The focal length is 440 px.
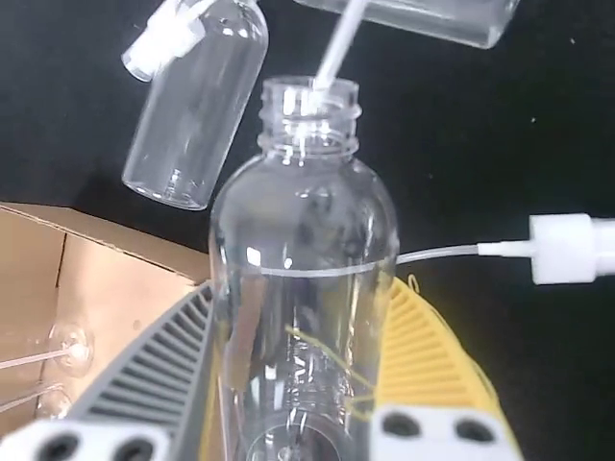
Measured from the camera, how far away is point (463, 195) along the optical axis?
18.6 cm

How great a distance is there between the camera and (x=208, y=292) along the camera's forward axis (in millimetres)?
151

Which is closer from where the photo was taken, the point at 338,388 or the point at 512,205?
the point at 338,388

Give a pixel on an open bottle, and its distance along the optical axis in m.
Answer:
(303, 210), 0.116 m

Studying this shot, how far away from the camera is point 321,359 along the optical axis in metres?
0.123

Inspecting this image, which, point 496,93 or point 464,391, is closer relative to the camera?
point 464,391

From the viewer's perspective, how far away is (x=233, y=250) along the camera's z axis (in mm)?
123

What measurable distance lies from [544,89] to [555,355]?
0.103m

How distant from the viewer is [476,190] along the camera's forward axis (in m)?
0.183

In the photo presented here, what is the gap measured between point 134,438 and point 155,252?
0.135 m

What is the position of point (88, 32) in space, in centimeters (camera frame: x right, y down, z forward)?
(-15.3, -14.2, 32.3)

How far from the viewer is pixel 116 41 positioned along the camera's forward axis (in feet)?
1.005

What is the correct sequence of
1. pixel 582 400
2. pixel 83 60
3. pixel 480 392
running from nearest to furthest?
pixel 480 392 < pixel 582 400 < pixel 83 60

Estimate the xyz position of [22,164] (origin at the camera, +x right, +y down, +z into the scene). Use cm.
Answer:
(-22.1, -4.9, 35.4)

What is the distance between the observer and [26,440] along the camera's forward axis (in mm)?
89

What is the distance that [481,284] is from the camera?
17.9 cm

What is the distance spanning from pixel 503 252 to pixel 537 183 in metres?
0.030

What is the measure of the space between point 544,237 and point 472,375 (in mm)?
71
